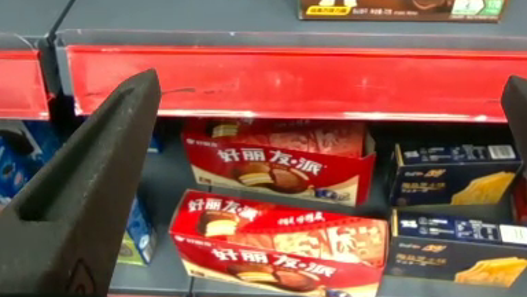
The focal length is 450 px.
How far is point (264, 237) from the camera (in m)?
0.481
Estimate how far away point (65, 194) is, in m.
0.081
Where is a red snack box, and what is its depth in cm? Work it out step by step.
Pixel: (264, 245)
Opposite edges: (171, 230), (383, 265)
Span in the image = sqrt((383 - 171)**2 + (265 - 230)**2) = 215 px
True span ~ 23.1 cm
Distance from the camera = focal length * true span / span in the image = 450 * 23.1 / 215 = 48.3 cm
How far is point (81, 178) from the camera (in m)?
0.085
